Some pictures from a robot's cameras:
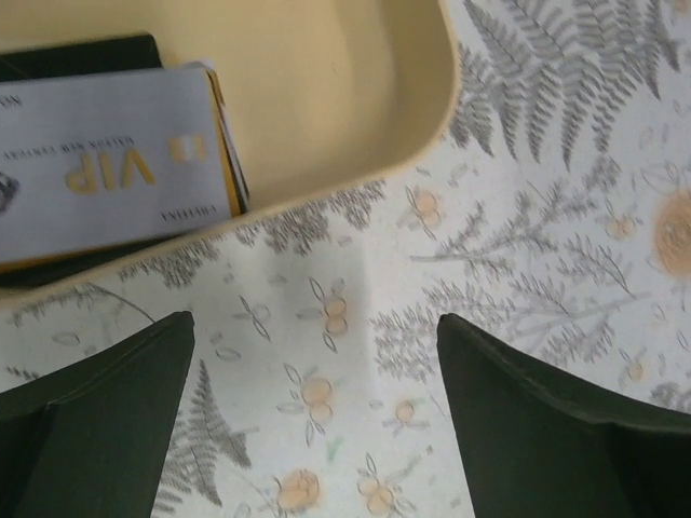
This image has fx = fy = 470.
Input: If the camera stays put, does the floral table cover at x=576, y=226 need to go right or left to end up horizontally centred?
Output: left
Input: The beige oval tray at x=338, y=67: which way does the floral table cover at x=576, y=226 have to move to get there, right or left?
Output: left
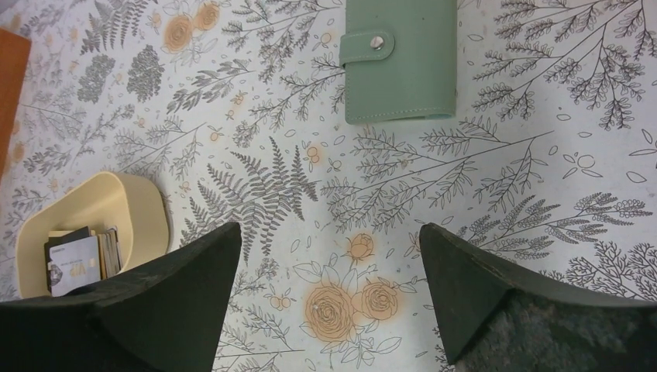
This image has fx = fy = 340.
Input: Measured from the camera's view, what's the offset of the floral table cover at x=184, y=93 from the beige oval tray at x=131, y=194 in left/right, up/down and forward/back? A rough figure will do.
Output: right: 1 inch, up: 4 inches, forward: 1 inch
